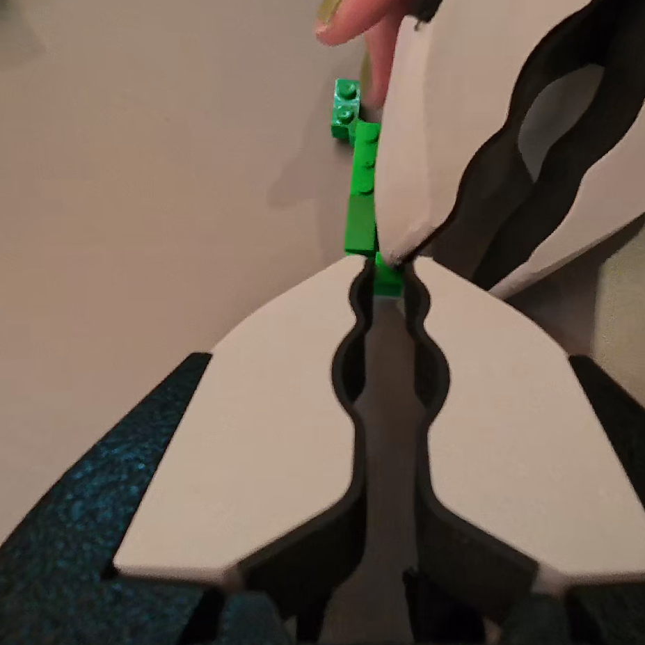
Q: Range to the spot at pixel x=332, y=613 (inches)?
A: 5.7
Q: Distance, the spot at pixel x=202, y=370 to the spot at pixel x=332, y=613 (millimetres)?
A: 84
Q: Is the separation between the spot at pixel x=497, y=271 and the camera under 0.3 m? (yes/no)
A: yes
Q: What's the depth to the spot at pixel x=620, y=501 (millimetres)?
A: 68
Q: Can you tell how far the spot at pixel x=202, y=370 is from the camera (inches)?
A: 3.7
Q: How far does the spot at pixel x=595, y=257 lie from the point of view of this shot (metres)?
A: 0.157
